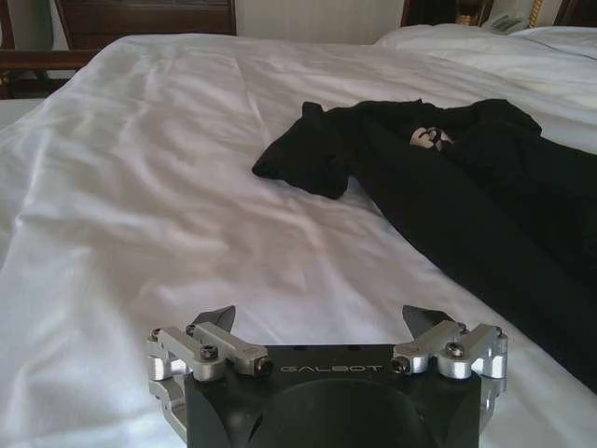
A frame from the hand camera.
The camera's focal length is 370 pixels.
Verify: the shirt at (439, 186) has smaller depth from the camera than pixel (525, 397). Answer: No.
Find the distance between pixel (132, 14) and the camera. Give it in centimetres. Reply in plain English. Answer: The distance from the camera to pixel (132, 14) is 247.7 cm.
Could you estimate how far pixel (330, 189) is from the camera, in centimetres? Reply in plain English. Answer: Pixel (330, 189) is at a depth of 42.4 cm.
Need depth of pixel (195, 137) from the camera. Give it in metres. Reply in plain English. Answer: Pixel (195, 137) has a depth from the camera of 0.532 m.
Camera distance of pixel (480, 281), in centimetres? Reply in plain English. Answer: Pixel (480, 281) sits 29.7 cm from the camera.
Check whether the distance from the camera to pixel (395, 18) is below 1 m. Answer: No.
